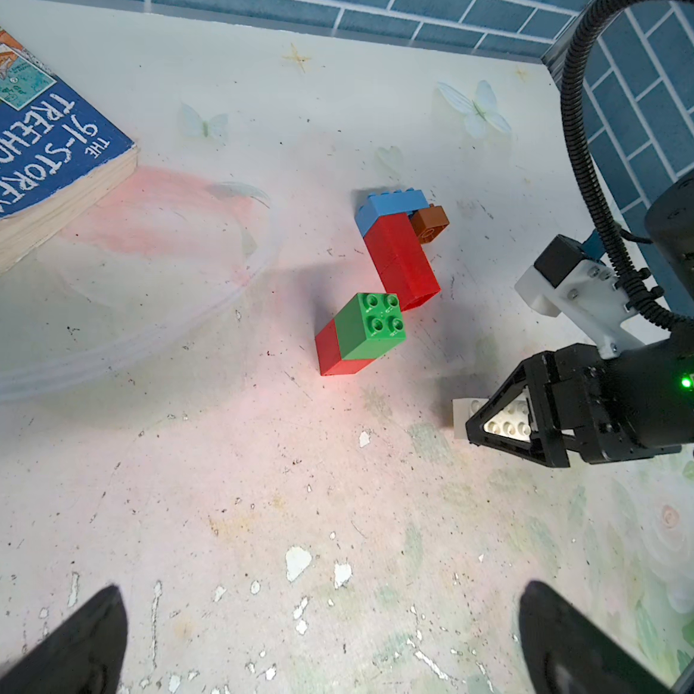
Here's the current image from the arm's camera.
> how far is the green oblong brick off the gripper centerline, left or right, in inches?
1.2 in to the right
